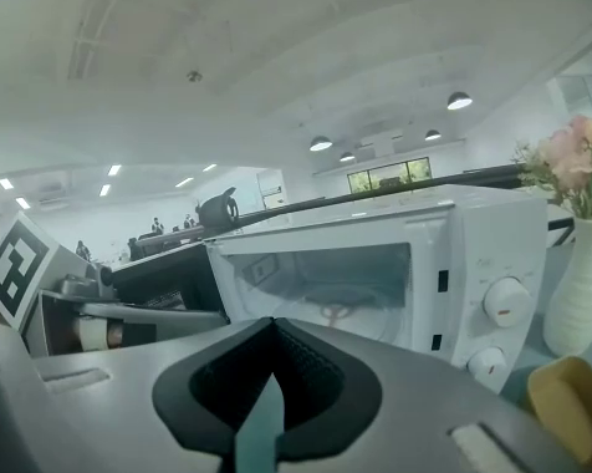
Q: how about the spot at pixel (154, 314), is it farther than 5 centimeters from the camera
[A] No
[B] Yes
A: [B]
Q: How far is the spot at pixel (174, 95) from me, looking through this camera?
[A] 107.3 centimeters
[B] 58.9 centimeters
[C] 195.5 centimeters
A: [C]
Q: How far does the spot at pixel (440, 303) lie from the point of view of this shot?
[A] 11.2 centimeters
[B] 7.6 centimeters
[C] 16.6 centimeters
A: [C]
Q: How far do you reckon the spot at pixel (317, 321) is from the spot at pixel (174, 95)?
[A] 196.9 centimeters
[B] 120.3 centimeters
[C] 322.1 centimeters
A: [C]
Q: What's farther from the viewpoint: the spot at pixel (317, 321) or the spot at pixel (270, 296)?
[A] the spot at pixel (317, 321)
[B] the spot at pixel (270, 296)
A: [B]
